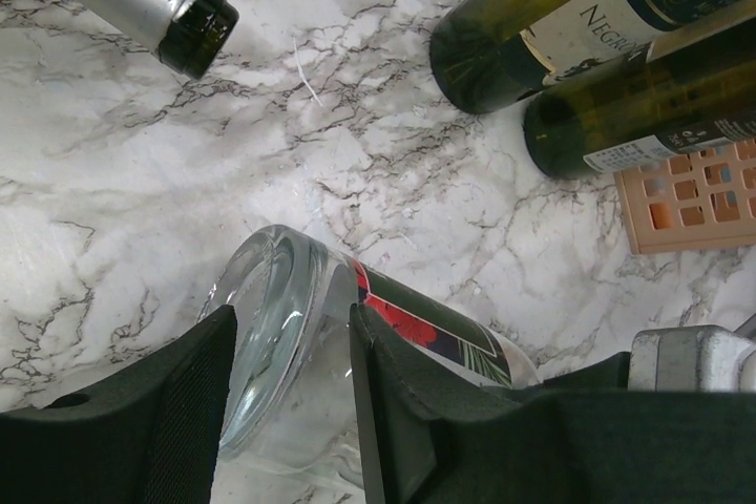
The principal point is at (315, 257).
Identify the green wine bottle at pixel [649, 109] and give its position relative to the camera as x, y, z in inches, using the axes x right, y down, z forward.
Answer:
(7.7, -3.4, 10.4)
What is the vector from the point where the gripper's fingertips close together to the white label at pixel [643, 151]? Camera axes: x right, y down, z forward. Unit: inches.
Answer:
(8.3, -3.3, 5.2)
